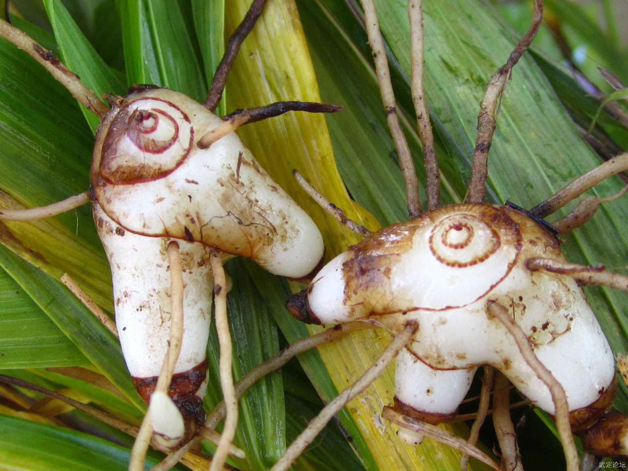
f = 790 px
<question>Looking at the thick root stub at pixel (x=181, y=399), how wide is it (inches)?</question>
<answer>0.4 in</answer>
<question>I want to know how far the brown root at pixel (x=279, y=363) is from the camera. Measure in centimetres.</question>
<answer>14.7 cm</answer>
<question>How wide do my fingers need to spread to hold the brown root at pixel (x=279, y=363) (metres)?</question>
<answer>0.002 m</answer>
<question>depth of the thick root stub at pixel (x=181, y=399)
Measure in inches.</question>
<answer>5.2 in</answer>
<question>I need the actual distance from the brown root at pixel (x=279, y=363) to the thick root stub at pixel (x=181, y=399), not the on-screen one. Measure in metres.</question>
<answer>0.023 m</answer>
